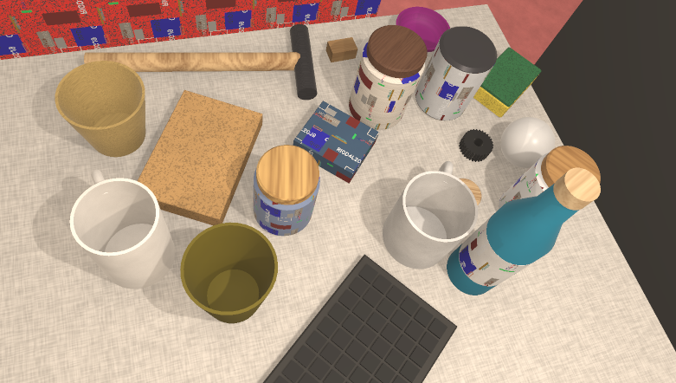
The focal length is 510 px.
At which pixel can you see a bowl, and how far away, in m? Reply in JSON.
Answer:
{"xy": [424, 24], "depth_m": 0.769}

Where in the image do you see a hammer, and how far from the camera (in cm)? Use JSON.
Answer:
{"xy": [228, 61], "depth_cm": 66.1}

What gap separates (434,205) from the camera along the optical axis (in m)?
0.615

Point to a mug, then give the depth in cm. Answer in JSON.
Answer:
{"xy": [122, 227], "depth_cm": 55.9}

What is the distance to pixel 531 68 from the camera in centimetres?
72.4

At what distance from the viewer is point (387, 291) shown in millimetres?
567

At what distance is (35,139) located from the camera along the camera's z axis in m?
0.596

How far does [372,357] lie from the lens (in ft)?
1.738

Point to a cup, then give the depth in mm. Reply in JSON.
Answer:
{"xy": [229, 270], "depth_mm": 560}

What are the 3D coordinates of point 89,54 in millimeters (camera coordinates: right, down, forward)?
(-312, -172, 630)

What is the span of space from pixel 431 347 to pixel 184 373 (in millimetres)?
258

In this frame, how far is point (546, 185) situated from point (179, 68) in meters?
0.470

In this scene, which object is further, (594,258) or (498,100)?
(498,100)

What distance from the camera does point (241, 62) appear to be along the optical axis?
2.180ft

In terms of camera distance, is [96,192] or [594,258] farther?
[594,258]

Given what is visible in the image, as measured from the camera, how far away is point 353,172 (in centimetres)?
61.2

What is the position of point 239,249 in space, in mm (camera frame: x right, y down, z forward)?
(-102, 59, 520)

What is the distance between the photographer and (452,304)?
0.586 m

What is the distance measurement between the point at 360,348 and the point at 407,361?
5.1cm

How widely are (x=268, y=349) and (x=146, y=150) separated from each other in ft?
0.920

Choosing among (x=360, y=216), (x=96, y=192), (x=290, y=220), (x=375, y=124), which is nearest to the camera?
(x=96, y=192)
